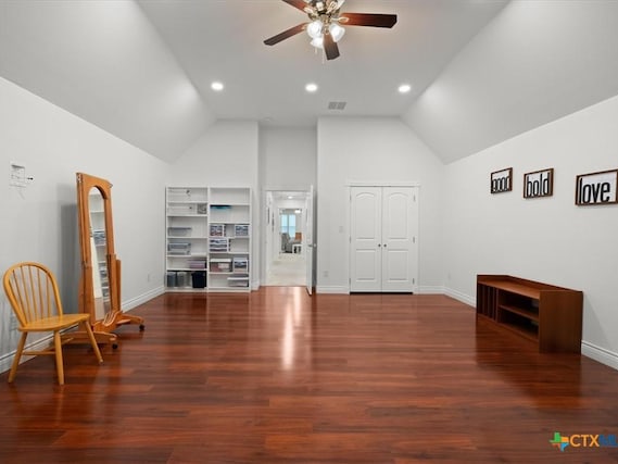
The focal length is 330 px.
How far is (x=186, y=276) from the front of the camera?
646 centimetres

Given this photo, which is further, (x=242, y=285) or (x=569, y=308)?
(x=242, y=285)

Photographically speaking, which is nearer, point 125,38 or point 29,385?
point 29,385

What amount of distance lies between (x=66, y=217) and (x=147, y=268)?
7.41 feet

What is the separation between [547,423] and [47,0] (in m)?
4.66

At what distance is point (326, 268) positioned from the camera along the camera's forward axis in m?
6.52

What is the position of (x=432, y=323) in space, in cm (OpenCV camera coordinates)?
(164, 121, 450)

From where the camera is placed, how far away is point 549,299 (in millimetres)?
3460

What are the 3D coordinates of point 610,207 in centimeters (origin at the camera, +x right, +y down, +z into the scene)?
(277, -23, 318)

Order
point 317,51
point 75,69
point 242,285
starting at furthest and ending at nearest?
point 242,285, point 317,51, point 75,69

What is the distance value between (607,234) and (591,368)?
1.24m

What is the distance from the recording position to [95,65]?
331 cm

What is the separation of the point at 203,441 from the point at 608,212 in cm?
388

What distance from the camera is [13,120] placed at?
9.13 ft

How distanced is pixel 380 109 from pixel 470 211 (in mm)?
2396

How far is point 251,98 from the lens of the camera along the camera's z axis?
18.0ft

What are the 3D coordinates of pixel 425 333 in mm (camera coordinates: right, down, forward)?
(1387, 1213, 4055)

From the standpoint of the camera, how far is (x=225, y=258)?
6594 millimetres

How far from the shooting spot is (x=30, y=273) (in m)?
2.87

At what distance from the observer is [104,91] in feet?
12.1

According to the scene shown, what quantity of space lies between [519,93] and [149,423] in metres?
4.77

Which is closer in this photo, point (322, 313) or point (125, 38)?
point (125, 38)

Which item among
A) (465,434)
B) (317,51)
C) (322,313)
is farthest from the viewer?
(322,313)
